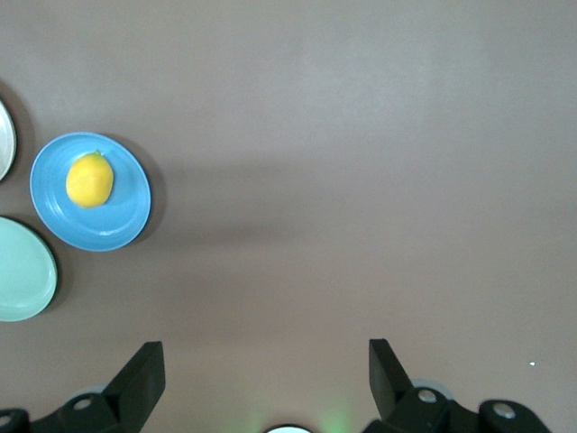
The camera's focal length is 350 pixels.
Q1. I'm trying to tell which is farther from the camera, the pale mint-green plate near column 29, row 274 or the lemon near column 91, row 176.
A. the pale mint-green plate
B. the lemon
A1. A.

